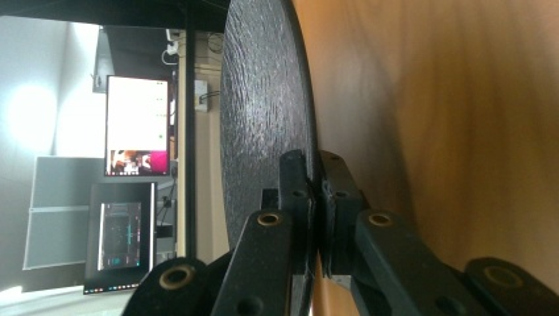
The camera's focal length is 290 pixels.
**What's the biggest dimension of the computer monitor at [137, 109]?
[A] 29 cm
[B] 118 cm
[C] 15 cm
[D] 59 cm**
D

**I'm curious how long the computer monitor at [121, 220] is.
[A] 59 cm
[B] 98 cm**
A

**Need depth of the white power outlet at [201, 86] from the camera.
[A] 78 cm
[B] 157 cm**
B

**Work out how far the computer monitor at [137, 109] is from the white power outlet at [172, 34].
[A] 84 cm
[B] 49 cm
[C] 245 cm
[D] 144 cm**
B

